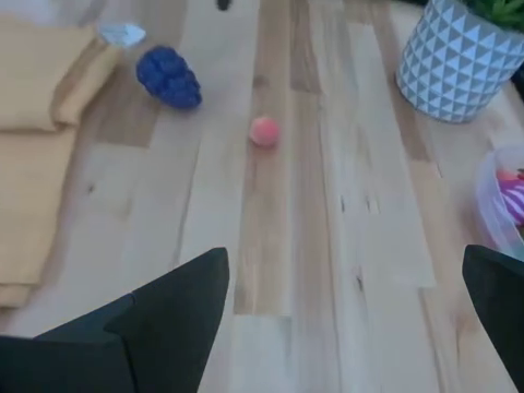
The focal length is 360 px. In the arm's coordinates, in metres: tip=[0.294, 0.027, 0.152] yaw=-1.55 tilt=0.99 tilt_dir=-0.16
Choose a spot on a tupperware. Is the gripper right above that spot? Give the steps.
Tupperware: at (508, 223)
Where the gripper would land: (263, 361)
Gap right in the picture ≈ 0.194 m
Gap up in the picture ≈ 0.110 m
Picture right, in the arm's axes = (cos(yaw), sin(yaw)) = (cos(-1.55), sin(-1.55)) = (0.021, -1.000)
Picture up, in the arm's axes = (-sin(yaw), cos(yaw)) = (1.000, 0.021)
Move = gap right × picture right + gap up × picture up = 0.194 × (0.021, -1.000) + 0.110 × (1.000, 0.021) = (0.114, -0.192) m
New position = tip + move = (0.294, 0.027) + (0.114, -0.192) = (0.408, -0.165) m
Distance to move = √(0.114² + (-0.192)²) = 0.223 m
Lined up (within 0.02 m)? 0.223 ≥ 0.02, so no
